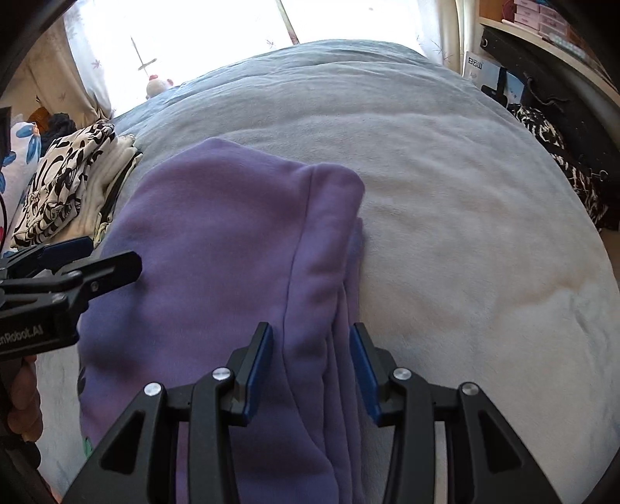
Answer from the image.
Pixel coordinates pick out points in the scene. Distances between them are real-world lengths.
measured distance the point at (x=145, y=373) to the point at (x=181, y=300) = 0.051 m
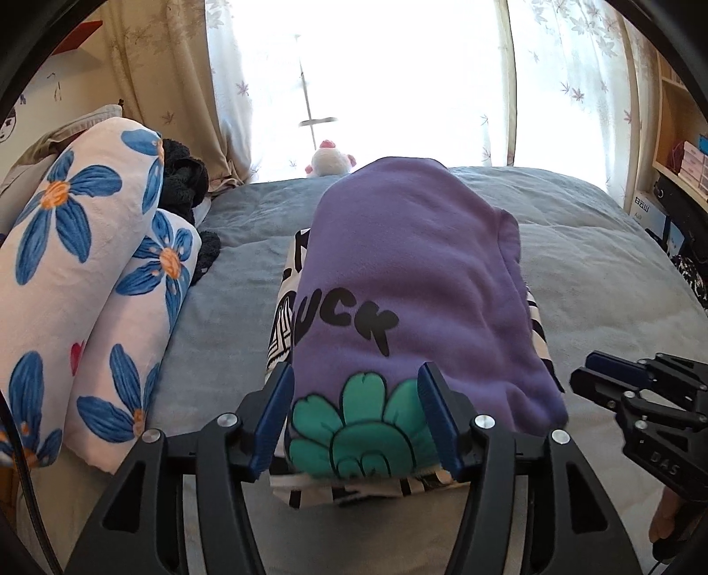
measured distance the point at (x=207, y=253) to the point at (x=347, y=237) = 0.618 m
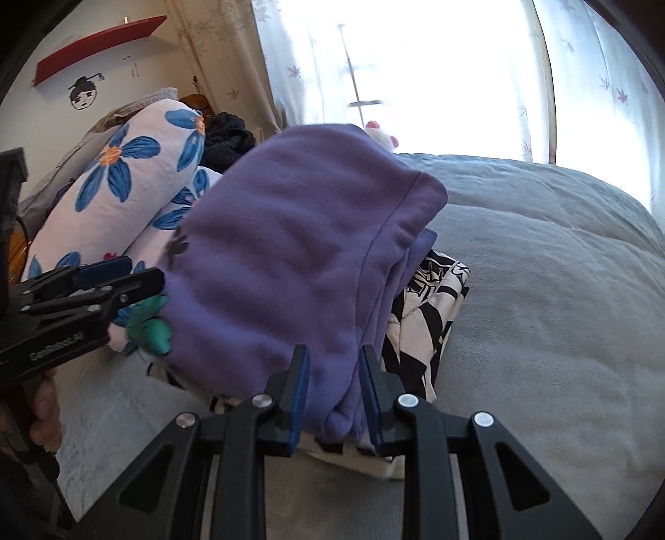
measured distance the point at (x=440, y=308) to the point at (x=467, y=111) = 0.895 m
